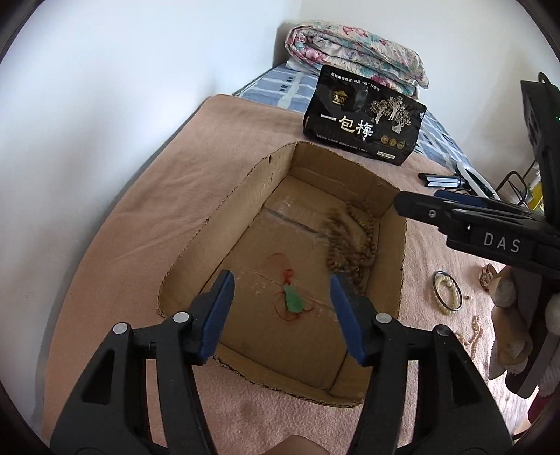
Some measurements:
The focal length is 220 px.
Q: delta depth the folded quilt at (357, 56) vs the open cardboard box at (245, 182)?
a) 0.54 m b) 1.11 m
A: a
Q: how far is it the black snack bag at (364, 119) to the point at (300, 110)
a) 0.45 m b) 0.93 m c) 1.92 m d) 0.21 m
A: d
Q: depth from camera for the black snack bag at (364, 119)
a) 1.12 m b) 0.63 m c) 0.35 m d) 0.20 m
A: c
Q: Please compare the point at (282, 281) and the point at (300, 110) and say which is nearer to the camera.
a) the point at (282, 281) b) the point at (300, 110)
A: a
